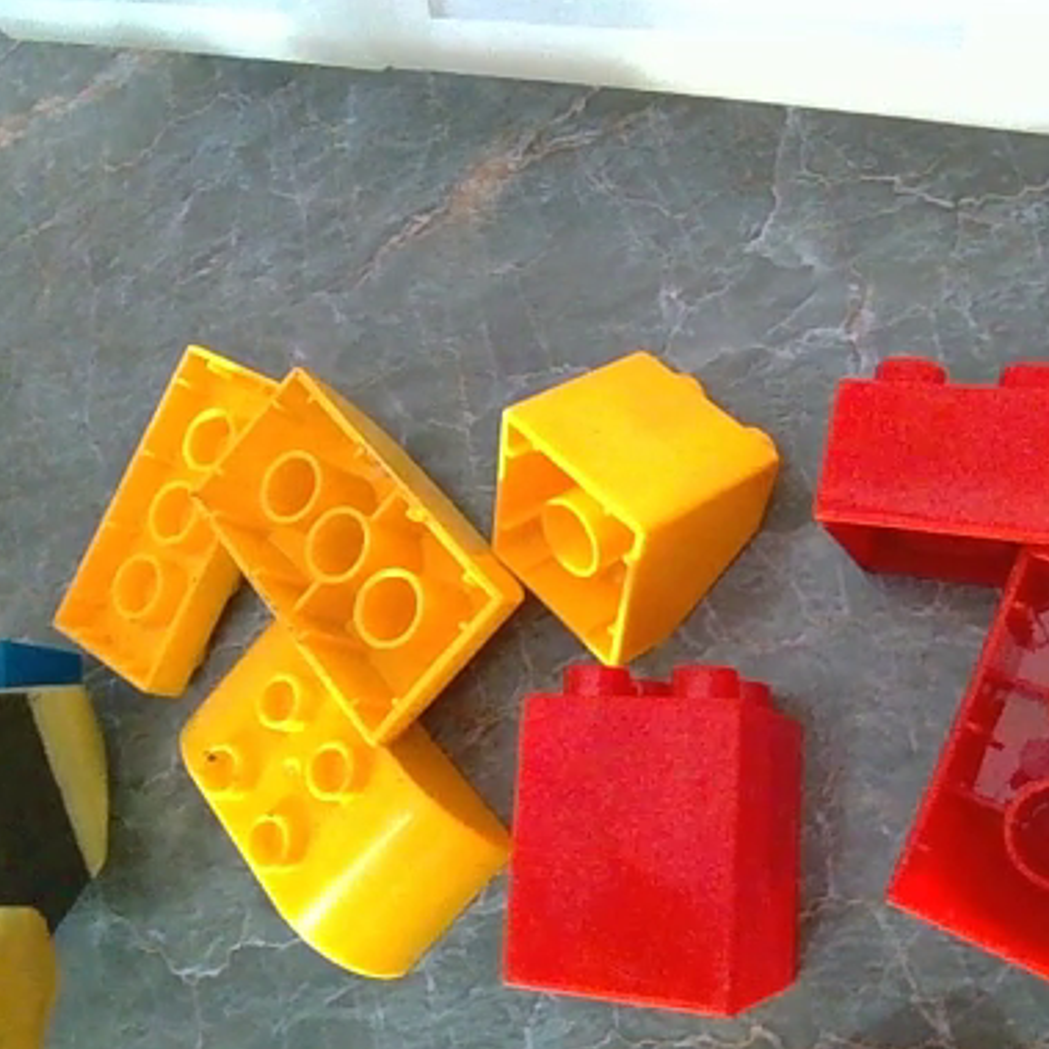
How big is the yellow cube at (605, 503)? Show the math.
Physical span ≈ 4.2 cm
Endpoints: (526, 583), (707, 401)
Apparent span = √((707 - 526)² + (583 - 401)²) = 257 px
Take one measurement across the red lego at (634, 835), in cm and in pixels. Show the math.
Physical span ≈ 4.0 cm
Endpoints: (516, 828), (797, 845)
Apparent span = √((797 - 516)² + (845 - 828)²) = 282 px
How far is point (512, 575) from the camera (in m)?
0.181
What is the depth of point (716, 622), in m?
0.173
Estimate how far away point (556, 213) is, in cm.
20.5
